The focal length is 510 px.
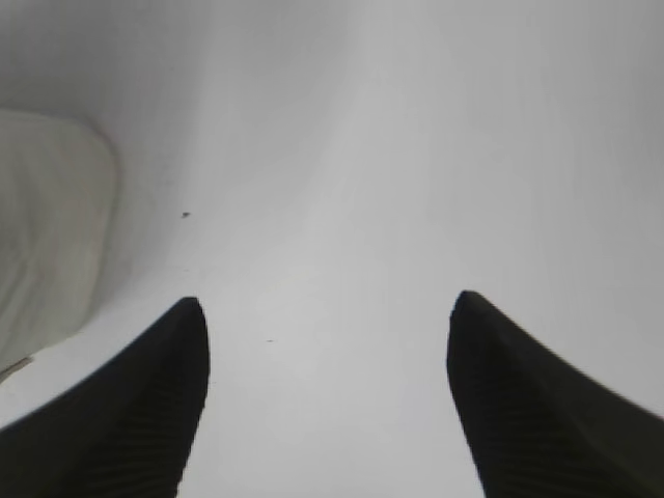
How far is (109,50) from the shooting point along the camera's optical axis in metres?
0.289

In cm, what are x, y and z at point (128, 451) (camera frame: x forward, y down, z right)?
(7.7, 3.3, -3.1)

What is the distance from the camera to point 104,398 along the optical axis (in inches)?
3.07

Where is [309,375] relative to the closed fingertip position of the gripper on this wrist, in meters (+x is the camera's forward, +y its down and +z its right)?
(0.174, 0.058, -0.013)

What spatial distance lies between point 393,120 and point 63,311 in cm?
18.9

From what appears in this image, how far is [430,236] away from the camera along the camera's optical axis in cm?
27.6

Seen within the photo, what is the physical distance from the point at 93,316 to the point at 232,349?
85 millimetres

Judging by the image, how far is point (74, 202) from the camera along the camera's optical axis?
0.756ft

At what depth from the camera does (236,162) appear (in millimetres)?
285

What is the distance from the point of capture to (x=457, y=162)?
0.270m

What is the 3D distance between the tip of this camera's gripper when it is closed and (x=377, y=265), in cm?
16.3

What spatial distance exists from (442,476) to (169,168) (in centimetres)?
23.5

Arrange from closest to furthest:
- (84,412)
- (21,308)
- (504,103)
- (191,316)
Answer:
(84,412)
(191,316)
(21,308)
(504,103)

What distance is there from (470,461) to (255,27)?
26.8 centimetres

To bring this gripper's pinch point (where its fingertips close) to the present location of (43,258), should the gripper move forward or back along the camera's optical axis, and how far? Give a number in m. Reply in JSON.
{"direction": "forward", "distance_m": 0.095}

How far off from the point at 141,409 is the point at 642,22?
0.923ft

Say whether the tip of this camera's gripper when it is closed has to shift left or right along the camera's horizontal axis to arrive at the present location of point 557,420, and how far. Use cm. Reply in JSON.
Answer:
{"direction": "right", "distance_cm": 3.2}

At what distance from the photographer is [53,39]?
0.967 ft

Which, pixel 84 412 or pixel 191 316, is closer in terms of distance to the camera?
pixel 84 412

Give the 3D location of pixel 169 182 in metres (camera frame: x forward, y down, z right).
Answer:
(0.291, -0.027, -0.094)

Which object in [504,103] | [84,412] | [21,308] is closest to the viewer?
[84,412]

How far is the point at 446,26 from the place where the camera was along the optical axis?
0.262 metres

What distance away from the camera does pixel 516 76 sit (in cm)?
26.1

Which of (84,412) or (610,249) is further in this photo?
(610,249)

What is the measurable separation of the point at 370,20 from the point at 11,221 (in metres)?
0.191

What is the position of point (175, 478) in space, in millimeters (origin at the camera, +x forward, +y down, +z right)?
(101, 49, -31)

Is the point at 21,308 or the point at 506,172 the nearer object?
the point at 21,308
